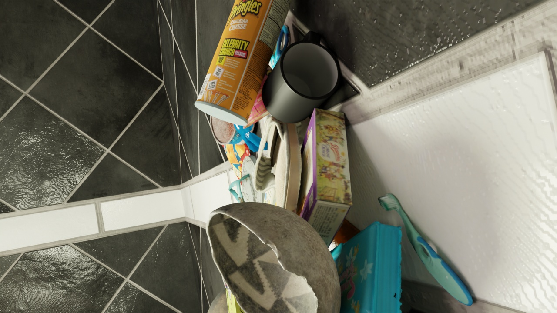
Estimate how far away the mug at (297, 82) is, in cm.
52.5
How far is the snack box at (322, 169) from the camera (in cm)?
50.0
